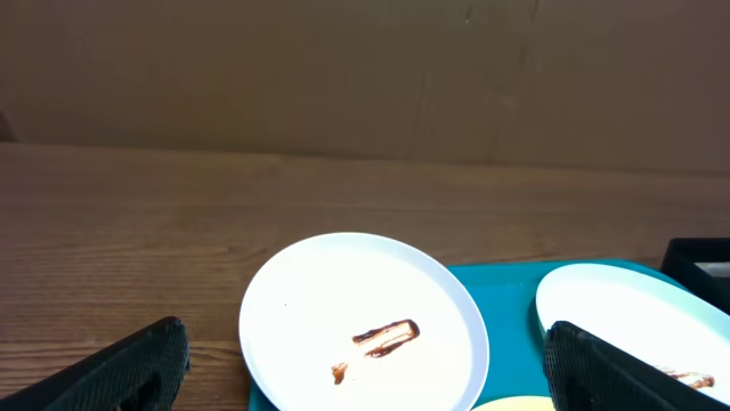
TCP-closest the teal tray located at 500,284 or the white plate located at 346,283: The white plate
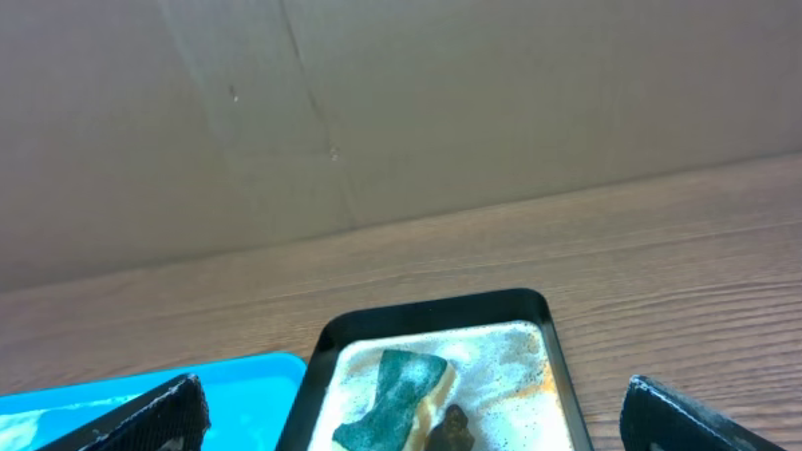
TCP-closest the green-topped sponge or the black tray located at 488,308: The green-topped sponge
